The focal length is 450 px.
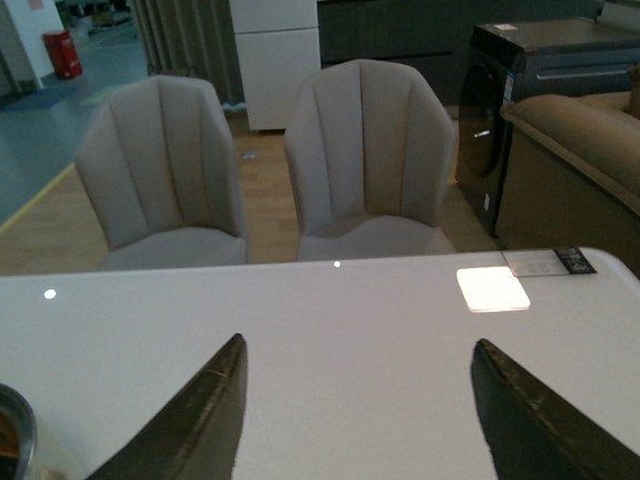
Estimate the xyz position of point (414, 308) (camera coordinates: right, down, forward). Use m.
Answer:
(0.146, 0.107, 0.691)

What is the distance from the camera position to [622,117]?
4.676 feet

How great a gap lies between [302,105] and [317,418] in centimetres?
89.8

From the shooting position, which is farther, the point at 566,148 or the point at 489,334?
the point at 566,148

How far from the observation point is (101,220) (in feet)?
4.20

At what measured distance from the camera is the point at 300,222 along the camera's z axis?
1.35 m

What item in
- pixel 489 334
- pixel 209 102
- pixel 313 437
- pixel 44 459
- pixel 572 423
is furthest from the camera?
pixel 209 102

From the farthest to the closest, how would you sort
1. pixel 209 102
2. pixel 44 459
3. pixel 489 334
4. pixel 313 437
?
pixel 209 102
pixel 489 334
pixel 313 437
pixel 44 459

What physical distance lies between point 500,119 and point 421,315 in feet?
5.09

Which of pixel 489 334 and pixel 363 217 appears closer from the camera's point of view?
pixel 489 334

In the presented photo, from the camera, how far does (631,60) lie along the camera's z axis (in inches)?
67.74

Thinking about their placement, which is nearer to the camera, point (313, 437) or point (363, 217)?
point (313, 437)

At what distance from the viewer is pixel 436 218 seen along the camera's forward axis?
1325 millimetres

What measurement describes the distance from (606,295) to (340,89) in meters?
0.82

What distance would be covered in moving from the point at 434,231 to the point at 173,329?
0.89 meters

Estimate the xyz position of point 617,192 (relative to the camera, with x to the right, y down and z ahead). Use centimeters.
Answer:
(79.6, -12.7, 118.9)

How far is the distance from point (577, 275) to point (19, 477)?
30.75 inches

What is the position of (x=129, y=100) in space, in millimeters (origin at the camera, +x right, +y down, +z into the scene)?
(-512, -375, 1202)

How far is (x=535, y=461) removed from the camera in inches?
2.86

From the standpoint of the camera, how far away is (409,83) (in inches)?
46.96

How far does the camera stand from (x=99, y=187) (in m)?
1.23

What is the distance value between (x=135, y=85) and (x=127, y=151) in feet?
0.58

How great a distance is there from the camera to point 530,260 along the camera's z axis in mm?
773
